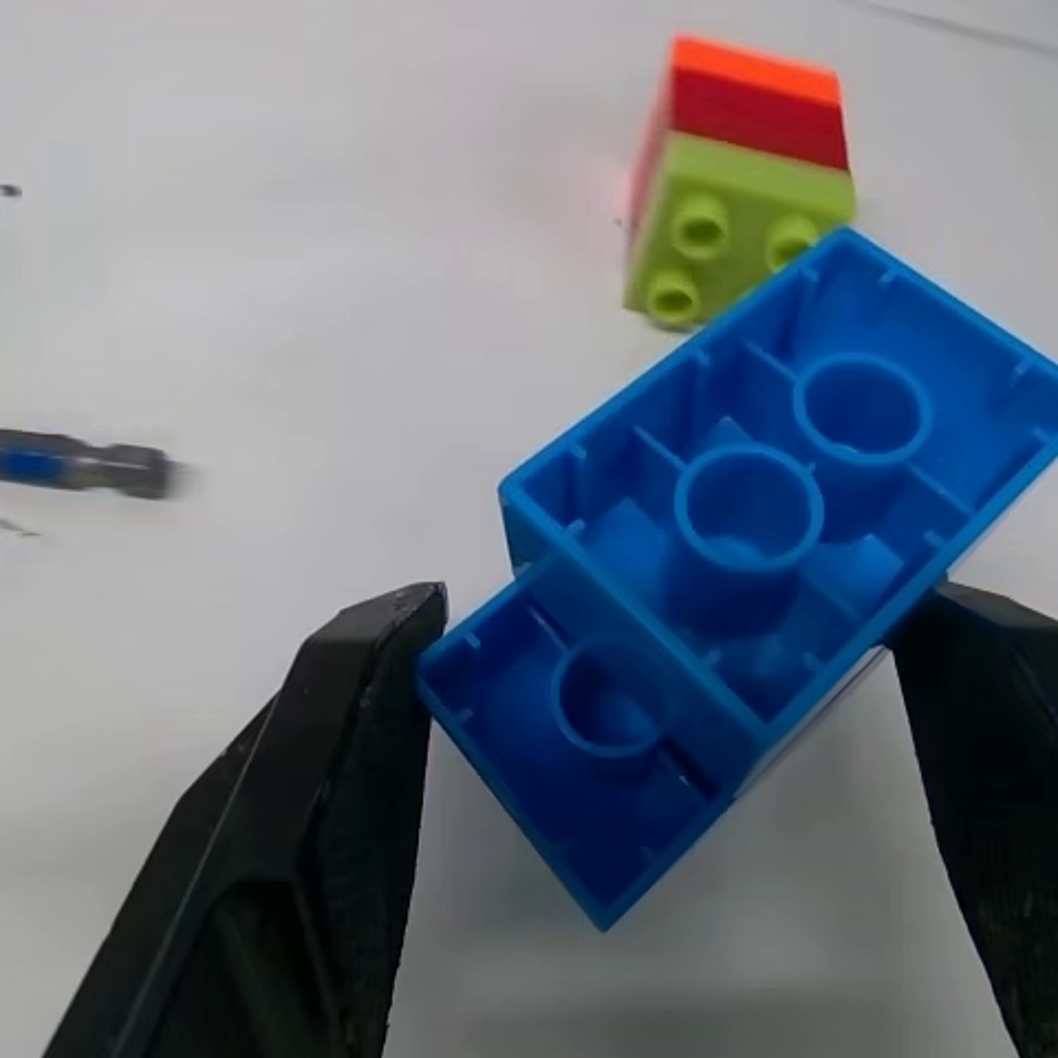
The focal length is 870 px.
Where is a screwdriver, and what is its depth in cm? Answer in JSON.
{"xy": [54, 461], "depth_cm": 12.8}
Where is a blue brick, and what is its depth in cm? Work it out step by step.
Pixel: (735, 527)
Opposite edges: (485, 781), (947, 293)
Apparent size = sqrt((947 - 485)^2 + (781 - 293)^2) = 672 px
Physical size ≈ 6.9 cm
Depth = focal length * physical size / apparent size = 870 * 6.9 / 672 = 8.9 cm
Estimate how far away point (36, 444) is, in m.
0.129
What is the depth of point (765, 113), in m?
0.155
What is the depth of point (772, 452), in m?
0.083
